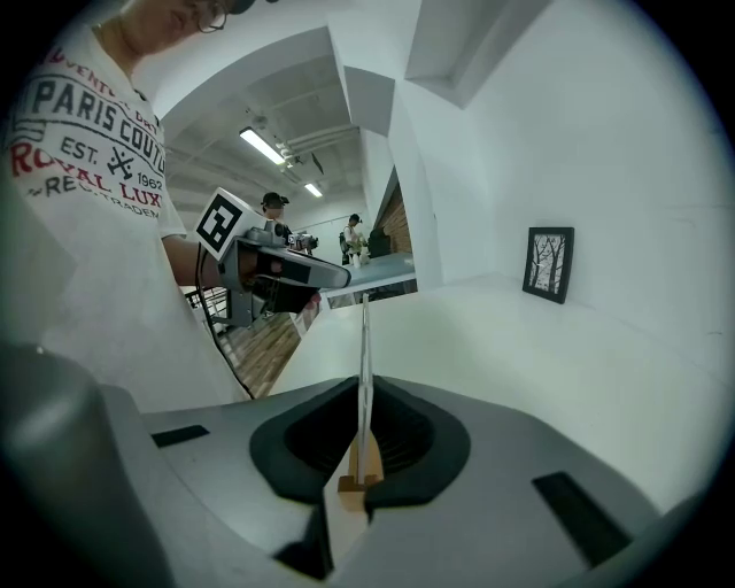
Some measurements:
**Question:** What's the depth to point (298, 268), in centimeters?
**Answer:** Point (298, 268) sits about 19 centimeters away.

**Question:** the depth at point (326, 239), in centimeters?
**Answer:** Approximately 375 centimeters.

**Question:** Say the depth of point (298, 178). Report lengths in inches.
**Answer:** The camera is 124 inches from point (298, 178).

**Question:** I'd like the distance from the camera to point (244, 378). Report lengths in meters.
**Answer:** Close to 1.40 meters.

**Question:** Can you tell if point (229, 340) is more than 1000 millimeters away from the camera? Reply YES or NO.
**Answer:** YES.

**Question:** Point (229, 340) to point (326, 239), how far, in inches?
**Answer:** I'd say 109 inches.

